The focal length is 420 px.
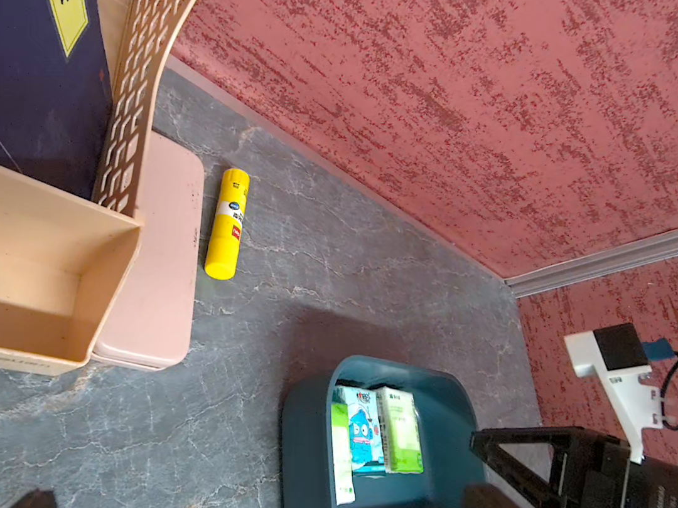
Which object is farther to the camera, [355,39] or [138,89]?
[355,39]

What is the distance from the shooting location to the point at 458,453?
1.595ft

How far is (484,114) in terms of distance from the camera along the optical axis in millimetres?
541

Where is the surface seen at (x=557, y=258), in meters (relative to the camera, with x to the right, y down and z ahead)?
(0.404, 0.011, 0.904)

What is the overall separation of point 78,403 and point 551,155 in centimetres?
61.7

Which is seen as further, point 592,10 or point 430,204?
point 430,204

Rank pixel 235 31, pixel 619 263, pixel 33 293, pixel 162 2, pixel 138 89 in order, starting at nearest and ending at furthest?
1. pixel 33 293
2. pixel 138 89
3. pixel 162 2
4. pixel 235 31
5. pixel 619 263

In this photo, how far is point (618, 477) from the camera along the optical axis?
320 mm

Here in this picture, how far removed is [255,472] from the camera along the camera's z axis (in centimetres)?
31.9

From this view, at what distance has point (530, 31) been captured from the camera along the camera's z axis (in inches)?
17.72

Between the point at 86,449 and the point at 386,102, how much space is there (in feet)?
1.439

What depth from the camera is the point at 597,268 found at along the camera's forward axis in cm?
89.0

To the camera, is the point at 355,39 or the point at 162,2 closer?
the point at 162,2

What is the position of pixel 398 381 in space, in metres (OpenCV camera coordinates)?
(0.057, 0.122, 0.448)

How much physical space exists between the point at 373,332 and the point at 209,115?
0.289 metres

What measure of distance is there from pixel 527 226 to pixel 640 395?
466 millimetres

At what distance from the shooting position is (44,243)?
0.205 m

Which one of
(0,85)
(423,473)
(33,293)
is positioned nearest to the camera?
(0,85)

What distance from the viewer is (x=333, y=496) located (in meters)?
0.290

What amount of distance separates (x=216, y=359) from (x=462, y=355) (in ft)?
1.449

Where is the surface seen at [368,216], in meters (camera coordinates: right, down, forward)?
(0.033, -0.046, 0.579)

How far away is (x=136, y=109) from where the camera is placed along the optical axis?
0.819 feet

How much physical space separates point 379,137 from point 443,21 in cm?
15.3
